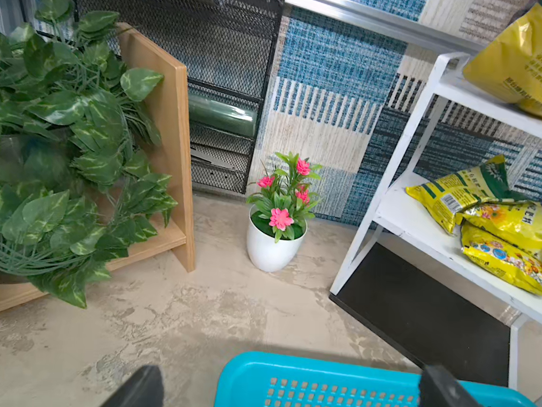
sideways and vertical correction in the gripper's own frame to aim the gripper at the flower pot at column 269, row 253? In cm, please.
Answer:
Go 4.0 centimeters left and 22.0 centimeters down.
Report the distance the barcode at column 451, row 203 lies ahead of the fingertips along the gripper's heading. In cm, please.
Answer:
About 33.4 centimeters, forward only.
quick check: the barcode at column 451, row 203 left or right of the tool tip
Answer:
The answer is right.
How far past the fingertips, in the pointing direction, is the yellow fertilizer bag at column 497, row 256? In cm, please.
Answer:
Approx. 25.3 centimeters.
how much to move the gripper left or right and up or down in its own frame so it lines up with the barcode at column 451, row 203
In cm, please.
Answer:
Go 21.9 centimeters right and 11.9 centimeters down.
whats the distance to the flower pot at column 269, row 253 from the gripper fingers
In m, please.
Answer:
0.427 meters.
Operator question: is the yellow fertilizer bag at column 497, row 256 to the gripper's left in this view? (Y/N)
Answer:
N
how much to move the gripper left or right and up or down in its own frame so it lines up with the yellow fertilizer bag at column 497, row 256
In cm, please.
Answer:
Go 24.4 centimeters right and 14.4 centimeters down.
